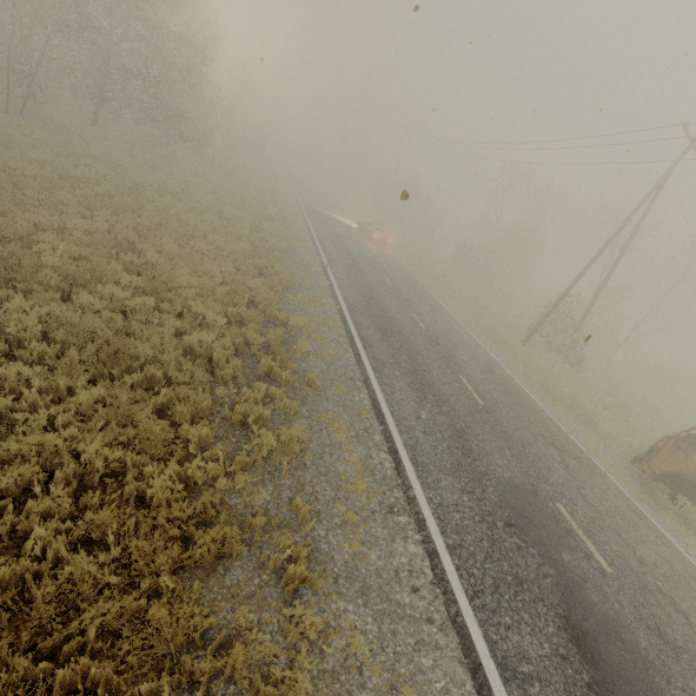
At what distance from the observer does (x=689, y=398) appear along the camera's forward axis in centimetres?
2753

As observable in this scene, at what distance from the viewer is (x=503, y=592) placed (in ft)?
18.8

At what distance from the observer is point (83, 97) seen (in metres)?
28.8

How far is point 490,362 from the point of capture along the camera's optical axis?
608 inches

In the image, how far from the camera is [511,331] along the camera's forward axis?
71.8ft

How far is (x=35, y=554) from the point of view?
158 inches

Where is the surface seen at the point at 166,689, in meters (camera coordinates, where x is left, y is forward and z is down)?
(1.54, 3.32, 2.91)

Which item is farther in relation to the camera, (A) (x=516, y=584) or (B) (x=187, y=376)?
(B) (x=187, y=376)

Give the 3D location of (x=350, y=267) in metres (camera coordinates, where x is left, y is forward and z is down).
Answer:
(-0.15, 19.53, -4.18)

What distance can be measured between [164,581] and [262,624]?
1.19 metres

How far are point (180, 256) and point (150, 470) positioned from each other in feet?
27.2

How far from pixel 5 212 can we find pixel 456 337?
15.4m

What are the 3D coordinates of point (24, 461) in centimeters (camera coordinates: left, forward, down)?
(403, 483, 140)

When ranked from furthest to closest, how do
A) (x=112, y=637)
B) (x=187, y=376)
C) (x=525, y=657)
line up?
(x=187, y=376) > (x=525, y=657) > (x=112, y=637)

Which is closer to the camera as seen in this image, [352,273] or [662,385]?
[352,273]

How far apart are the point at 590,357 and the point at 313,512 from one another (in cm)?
2511

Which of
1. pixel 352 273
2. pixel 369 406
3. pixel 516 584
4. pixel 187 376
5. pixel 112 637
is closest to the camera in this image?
pixel 112 637

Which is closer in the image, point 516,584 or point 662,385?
point 516,584

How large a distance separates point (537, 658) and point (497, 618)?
0.60 meters

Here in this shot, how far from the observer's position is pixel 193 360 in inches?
324

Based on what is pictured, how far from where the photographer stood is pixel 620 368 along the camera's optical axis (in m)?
25.4

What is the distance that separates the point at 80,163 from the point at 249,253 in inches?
319

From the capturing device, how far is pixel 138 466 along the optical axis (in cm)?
548
